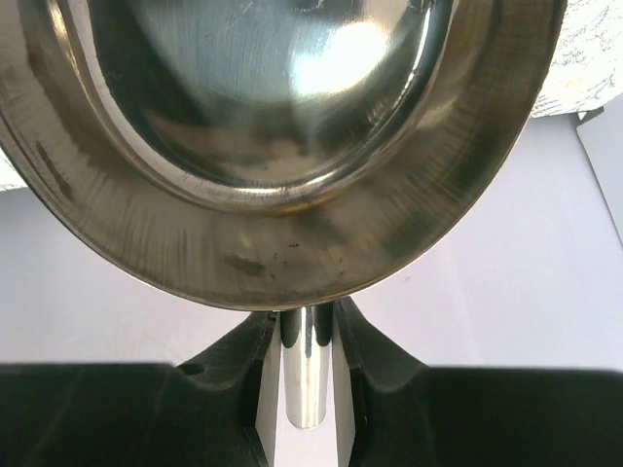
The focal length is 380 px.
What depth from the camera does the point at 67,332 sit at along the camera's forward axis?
1.244 ft

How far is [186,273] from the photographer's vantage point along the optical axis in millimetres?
103

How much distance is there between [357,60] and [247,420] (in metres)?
0.104

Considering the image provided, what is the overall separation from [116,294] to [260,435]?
38.3 centimetres

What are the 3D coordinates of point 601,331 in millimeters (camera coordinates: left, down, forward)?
(-359, 116, 469)

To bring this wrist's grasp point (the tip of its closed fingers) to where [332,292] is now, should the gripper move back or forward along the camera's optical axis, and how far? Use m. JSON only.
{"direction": "back", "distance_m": 0.040}

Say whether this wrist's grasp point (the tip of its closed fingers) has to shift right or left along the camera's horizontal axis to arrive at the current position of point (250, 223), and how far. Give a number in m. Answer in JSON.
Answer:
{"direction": "left", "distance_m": 0.018}

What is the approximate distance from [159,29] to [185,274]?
0.220 ft

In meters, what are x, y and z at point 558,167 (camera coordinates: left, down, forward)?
(-0.327, -0.093, 0.503)

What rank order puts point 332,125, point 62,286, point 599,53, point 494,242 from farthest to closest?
point 494,242
point 62,286
point 599,53
point 332,125

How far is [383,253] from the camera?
0.115 meters

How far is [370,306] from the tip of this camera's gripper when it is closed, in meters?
0.293

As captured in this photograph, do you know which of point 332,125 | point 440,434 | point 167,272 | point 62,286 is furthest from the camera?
point 62,286

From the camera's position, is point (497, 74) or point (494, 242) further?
point (494, 242)

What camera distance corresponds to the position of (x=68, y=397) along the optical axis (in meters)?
0.031

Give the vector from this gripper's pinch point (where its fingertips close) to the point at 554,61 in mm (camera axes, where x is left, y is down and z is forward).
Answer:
(-213, -173, 181)

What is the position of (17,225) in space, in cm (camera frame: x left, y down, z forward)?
(30.5, -1.3, 39.0)

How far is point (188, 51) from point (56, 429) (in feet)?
0.342

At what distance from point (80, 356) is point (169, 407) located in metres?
0.422

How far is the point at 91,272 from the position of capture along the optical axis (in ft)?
1.285

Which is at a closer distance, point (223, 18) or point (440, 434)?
point (440, 434)

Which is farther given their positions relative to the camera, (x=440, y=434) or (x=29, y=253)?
(x=29, y=253)

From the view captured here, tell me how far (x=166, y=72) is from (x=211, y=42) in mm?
15

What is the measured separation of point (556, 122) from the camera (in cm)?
51.5

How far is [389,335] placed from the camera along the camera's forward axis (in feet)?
1.402

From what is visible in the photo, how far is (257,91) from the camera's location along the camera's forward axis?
0.115 meters

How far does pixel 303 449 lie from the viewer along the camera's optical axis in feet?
1.289
